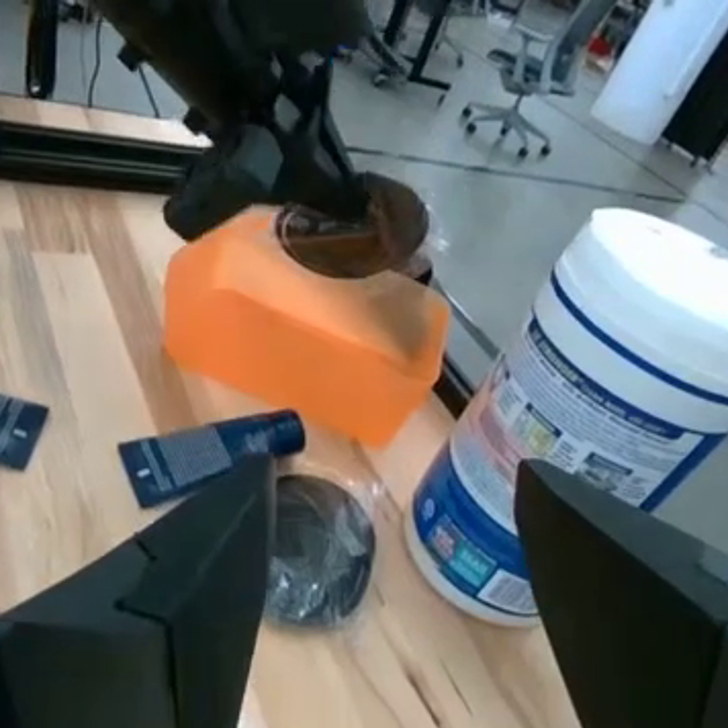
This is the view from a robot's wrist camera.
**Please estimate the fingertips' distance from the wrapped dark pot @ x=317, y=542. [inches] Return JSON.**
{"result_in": 10.6}

